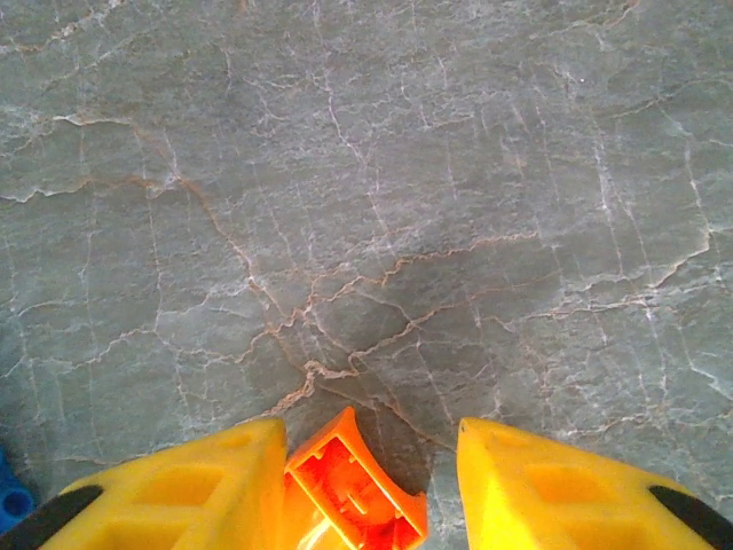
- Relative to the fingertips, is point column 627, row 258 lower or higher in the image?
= higher
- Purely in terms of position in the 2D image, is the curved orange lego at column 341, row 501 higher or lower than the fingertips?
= lower
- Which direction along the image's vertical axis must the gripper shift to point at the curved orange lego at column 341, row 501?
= down
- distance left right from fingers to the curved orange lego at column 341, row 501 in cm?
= left 0.7
